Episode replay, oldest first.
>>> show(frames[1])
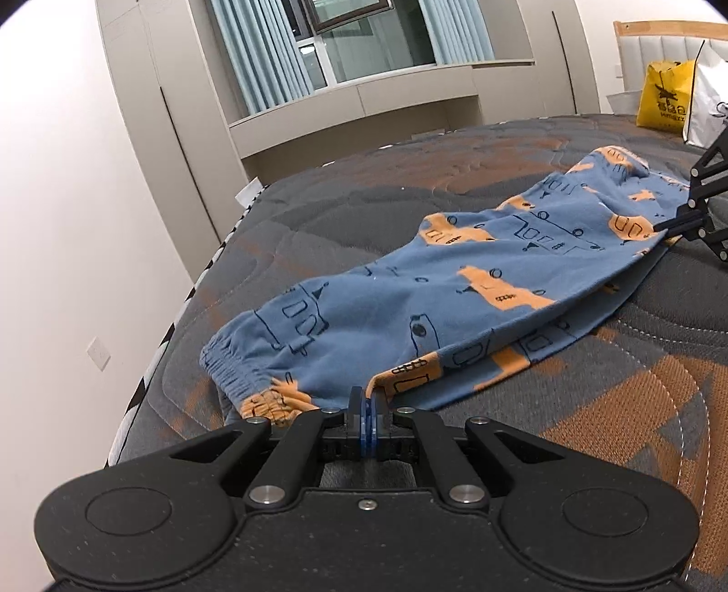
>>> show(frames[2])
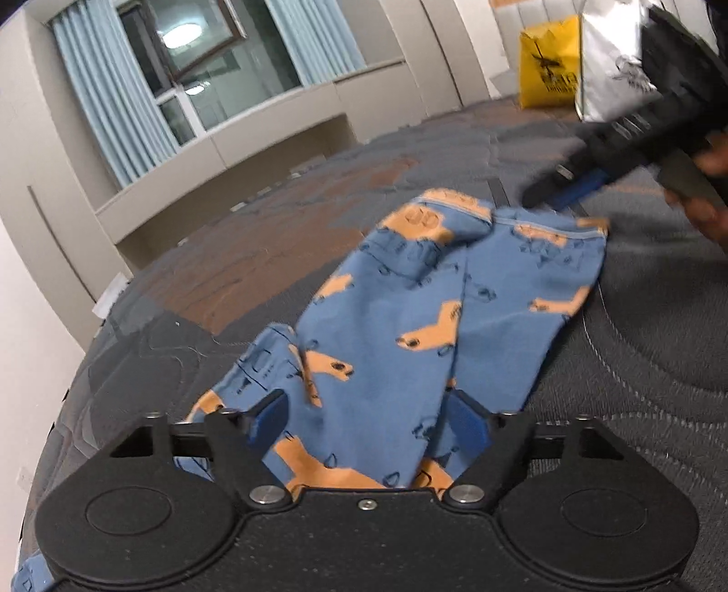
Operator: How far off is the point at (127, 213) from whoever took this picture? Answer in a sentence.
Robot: Along the camera's viewing axis, the point at (127, 213) is 131.5 cm out.
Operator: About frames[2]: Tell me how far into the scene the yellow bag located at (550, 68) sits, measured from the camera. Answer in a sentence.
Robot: Along the camera's viewing axis, the yellow bag located at (550, 68) is 62.2 cm out.
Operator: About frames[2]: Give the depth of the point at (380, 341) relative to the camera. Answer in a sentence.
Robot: The camera's distance to the point at (380, 341) comes out to 22.1 cm.
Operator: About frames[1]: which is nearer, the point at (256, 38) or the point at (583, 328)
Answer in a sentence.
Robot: Between the point at (256, 38) and the point at (583, 328), the one closer to the camera is the point at (583, 328).
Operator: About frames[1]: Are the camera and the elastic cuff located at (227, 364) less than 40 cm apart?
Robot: yes
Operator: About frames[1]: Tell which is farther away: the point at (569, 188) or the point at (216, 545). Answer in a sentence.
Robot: As for the point at (569, 188) and the point at (216, 545), the farther away is the point at (569, 188).
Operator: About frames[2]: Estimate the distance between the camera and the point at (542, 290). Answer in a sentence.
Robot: Measured from the camera, the point at (542, 290) is 20.4 cm away.
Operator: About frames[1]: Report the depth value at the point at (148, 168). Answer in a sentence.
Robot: The point at (148, 168) lies at roughly 148.7 cm from the camera.
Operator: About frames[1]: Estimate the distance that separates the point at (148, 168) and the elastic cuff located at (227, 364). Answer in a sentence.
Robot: Between the point at (148, 168) and the elastic cuff located at (227, 364), the distance is 190.2 cm.
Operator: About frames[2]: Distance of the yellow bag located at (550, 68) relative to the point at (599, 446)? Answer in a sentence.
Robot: The actual distance between the point at (599, 446) and the yellow bag located at (550, 68) is close to 96.3 cm.
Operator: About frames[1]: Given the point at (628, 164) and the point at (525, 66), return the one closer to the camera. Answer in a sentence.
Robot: Out of the point at (628, 164) and the point at (525, 66), closest to the camera is the point at (628, 164).
